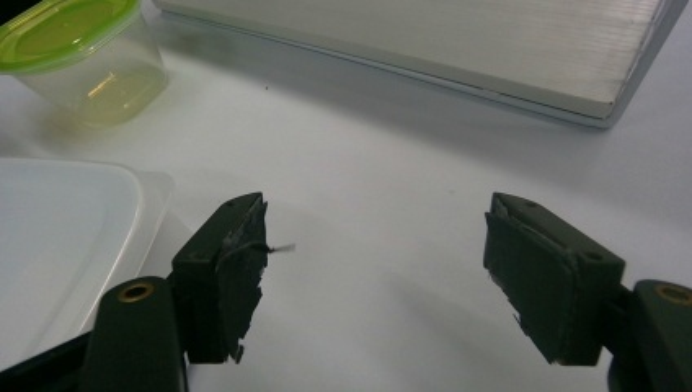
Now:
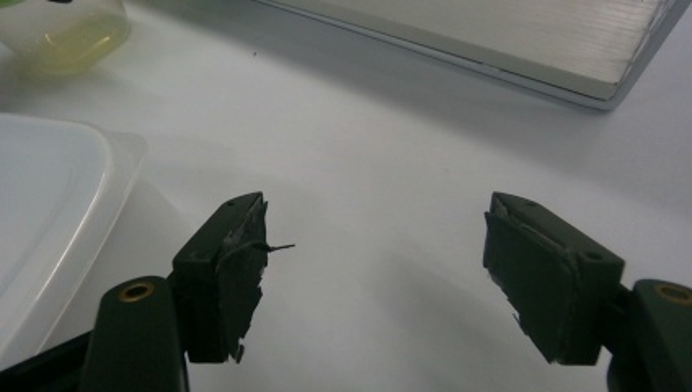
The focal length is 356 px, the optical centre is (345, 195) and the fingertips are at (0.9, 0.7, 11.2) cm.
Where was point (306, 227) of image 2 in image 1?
[311, 241]
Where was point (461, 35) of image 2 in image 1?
[461, 63]
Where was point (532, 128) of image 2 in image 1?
[534, 148]
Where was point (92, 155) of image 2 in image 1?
[124, 194]
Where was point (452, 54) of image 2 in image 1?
[454, 81]
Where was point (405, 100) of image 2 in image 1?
[411, 126]
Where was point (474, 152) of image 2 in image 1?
[476, 172]
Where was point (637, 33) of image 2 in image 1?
[629, 54]
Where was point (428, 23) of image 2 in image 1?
[430, 53]
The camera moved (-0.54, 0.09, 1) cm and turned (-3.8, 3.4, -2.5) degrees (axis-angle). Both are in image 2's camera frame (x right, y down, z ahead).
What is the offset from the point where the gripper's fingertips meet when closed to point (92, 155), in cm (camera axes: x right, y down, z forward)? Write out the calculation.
Match in image 1: (124, 194)
Lens distortion: small
Corrected for the turn = (124, 194) rotated by (3.8, -3.4, 2.5) degrees = (94, 159)
Parallax in y = 159 - 155 = 4 px, too small to triangulate
Estimated depth ~ 10.8 cm
Right of the camera = (x - centre x) * depth / focal length = (92 - 345) * 10.8 / 356 = -7.7 cm
Down from the camera = (y - centre y) * depth / focal length = (155 - 195) * 10.8 / 356 = -1.2 cm
Offset = (right, down, depth) - fingertips = (-7.7, -1.2, 10.8) - (0.9, 0.7, 11.2) = (-8.6, -1.9, -0.4) cm
Between the fingers? no
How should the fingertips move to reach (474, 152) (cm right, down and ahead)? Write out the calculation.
Match in image 1: (476, 172)
Lens distortion: small
Corrected for the turn = (476, 172) rotated by (3.8, -3.4, 2.5) degrees = (455, 154)
Parallax in x = 455 - 474 = -19 px
Pixels from centre = 455 - 345 = 110 px
Depth = (focal length * move right - pixels from centre * move ahead) / parallax = (356 * (-0.54) - 110 * 1) / (-19) = (-192.24 - 110) / (-19) = -302.24 / (-19) = 15.9 cm
Right of the camera = (x - centre x) * depth / focal length = (474 - 345) * 15.9 / 356 = 5.8 cm
Down from the camera = (y - centre y) * depth / focal length = (152 - 195) * 15.9 / 356 = -1.9 cm
Offset = (right, down, depth) - fingertips = (5.8, -1.9, 15.9) - (0.9, 0.7, 11.2) = (4.9, -2.6, 4.7) cm
Between the fingers? no
